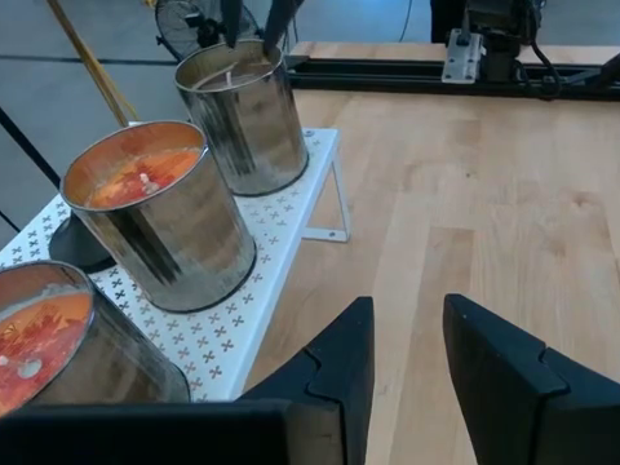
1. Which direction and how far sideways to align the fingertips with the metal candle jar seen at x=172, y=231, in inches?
In the left-right direction, the metal candle jar seen at x=172, y=231 is displaced from the claw by 4.3 in to the left.
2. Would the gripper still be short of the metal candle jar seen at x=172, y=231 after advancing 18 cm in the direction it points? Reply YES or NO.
NO
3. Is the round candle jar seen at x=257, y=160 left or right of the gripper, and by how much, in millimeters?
Compared with the fingertips, the round candle jar seen at x=257, y=160 sits off to the side by 88 mm to the left.
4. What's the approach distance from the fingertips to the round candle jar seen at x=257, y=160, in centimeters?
Projected onto the approach axis, the distance from the fingertips to the round candle jar seen at x=257, y=160 comes to 20.1 cm.
